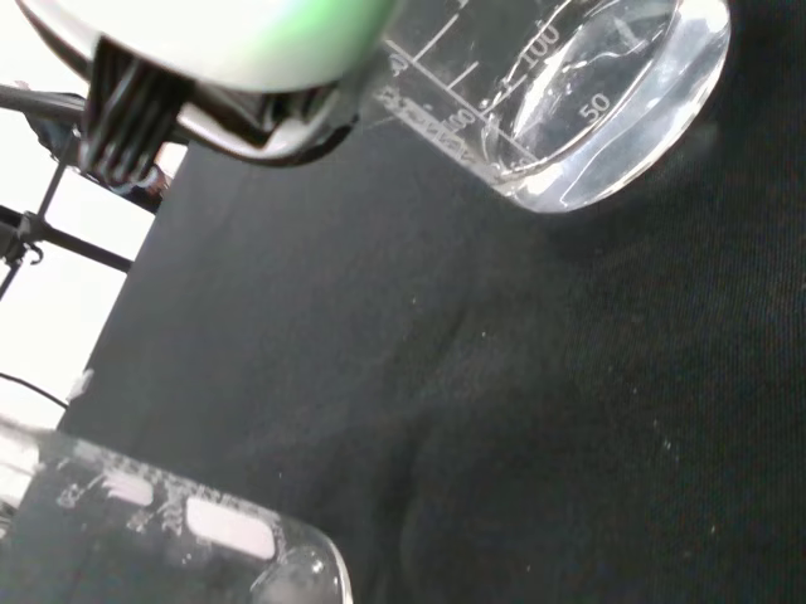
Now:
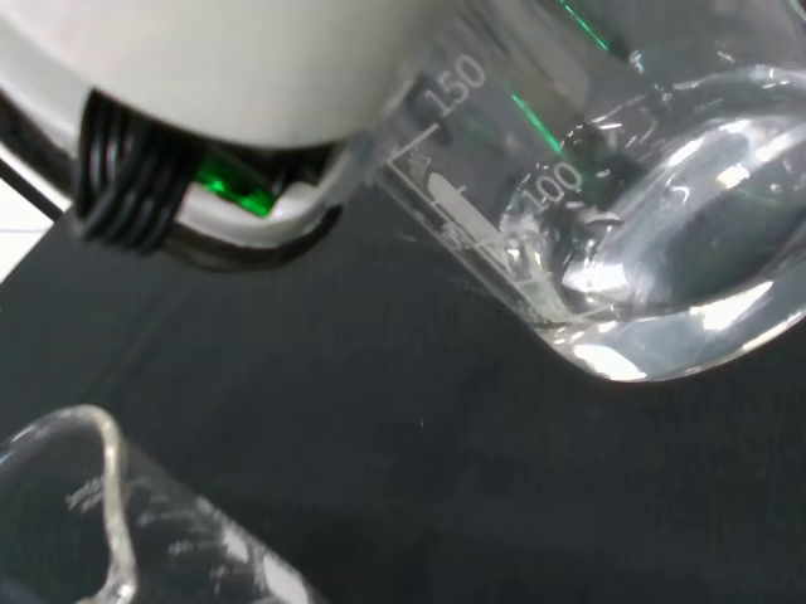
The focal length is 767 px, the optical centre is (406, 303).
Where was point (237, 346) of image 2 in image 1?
[254, 308]
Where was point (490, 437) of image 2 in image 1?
[482, 279]
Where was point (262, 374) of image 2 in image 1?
[274, 324]
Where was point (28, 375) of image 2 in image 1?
[108, 416]
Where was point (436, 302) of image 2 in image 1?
[417, 168]
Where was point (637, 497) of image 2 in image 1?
[656, 265]
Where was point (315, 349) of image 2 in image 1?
[315, 276]
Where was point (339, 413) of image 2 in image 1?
[338, 328]
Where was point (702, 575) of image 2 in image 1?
[758, 326]
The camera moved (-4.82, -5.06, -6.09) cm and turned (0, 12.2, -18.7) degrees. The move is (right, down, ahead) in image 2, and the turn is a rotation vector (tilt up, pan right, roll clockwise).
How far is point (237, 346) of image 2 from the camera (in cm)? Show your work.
In image 1: (254, 308)
Lens distortion: small
With the camera's turn undone = (254, 308) rotated by (0, -12.2, 18.7) degrees = (84, 228)
Shift in x = 84 − 237 = -153 px
Pixels from centre = 84 − 406 = -322 px
Depth = (focal length × move right − pixels from centre × move ahead) ÷ shift = (767 × (-4.82) − (-322) × (-6.09)) ÷ (-153) = (-3696.94 − 1960.98) ÷ (-153) = -5657.92 ÷ (-153) = 37.0 cm
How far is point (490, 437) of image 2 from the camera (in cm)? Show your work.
In image 1: (482, 279)
Lens distortion: small
With the camera's turn undone = (482, 279) rotated by (0, -12.2, 18.7) degrees = (325, 278)
Shift in x = 325 − 490 = -165 px
Pixels from centre = 325 − 406 = -81 px
Depth = (focal length × move right − pixels from centre × move ahead) ÷ shift = (767 × (-4.82) − (-81) × (-6.09)) ÷ (-165) = (-3696.94 − 493.29) ÷ (-165) = -4190.23 ÷ (-165) = 25.4 cm
